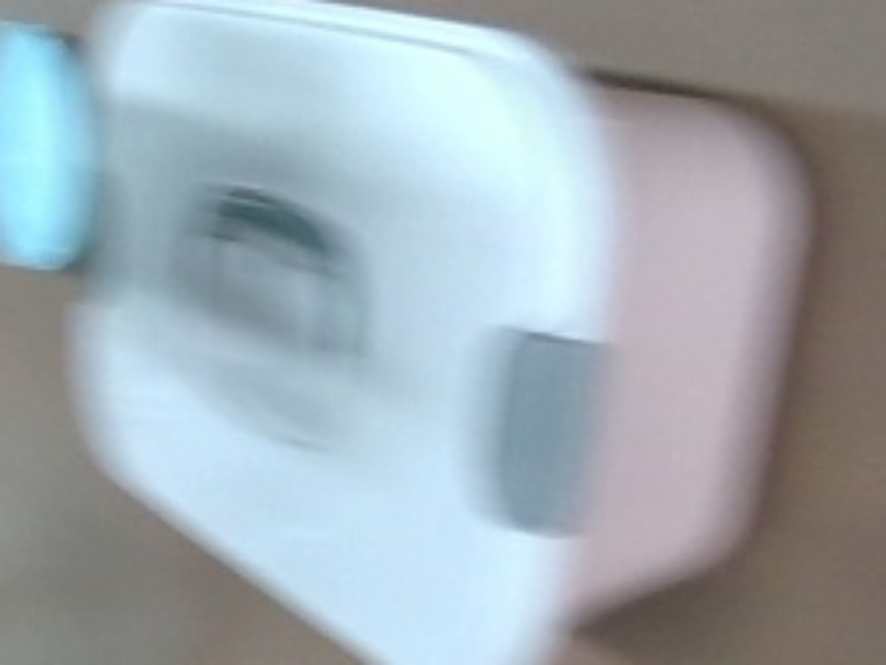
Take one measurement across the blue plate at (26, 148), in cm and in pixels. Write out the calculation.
Real span ≈ 18.5 cm
Edges: (28, 26), (28, 267)
Span in the image = 267 − 26 = 241 px
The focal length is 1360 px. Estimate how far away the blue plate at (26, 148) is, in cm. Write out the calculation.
Depth = focal length × real span ÷ span in the image = 1360 × 18.5 ÷ 241 = 104.4 cm
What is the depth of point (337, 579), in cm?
53.7
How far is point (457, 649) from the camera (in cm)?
48.7
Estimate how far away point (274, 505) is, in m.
0.570
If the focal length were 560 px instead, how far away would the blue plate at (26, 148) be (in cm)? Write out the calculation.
Depth = focal length × real span ÷ span in the image = 560 × 18.5 ÷ 241 = 43.0 cm
